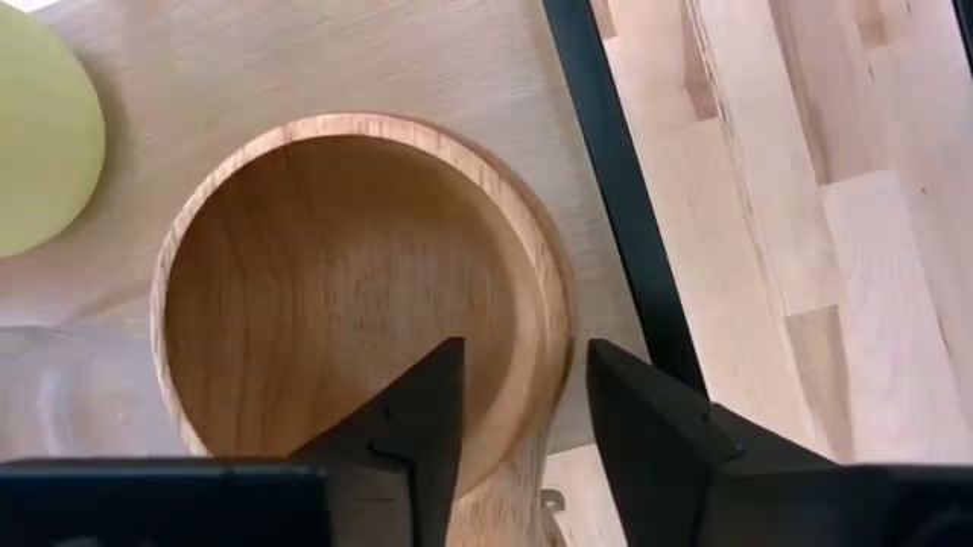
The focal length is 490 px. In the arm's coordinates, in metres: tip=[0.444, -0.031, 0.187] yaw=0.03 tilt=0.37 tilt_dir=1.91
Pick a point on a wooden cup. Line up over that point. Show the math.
Wooden cup: pixel (362, 245)
Spot straight below the gripper: (540, 335)
Offset right in the image ≈ -0.045 m
Offset up in the image ≈ 0.028 m
Image right, in the arm's axes = (cos(yaw), sin(yaw)) = (cos(0.03), sin(0.03)) = (1.000, 0.030)
Image up, in the arm's axes = (-sin(yaw), cos(yaw)) = (-0.030, 1.000)
Move = offset right × image right + offset up × image up = -0.045 × (1.000, 0.030) + 0.028 × (-0.030, 1.000) = (-0.046, 0.027) m
Target = tip + move = (0.444, -0.031) + (-0.046, 0.027) = (0.398, -0.004) m
Length of the move = √((-0.046)² + 0.027²) = 0.053 m
Already lined up (within 0.02 m)? 0.053 ≥ 0.02, so no
